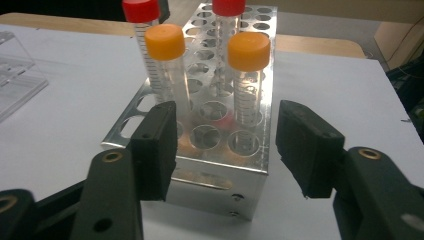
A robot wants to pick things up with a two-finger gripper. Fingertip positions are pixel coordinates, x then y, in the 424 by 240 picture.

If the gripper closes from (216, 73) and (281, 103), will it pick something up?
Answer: Yes

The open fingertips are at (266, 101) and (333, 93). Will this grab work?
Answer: No

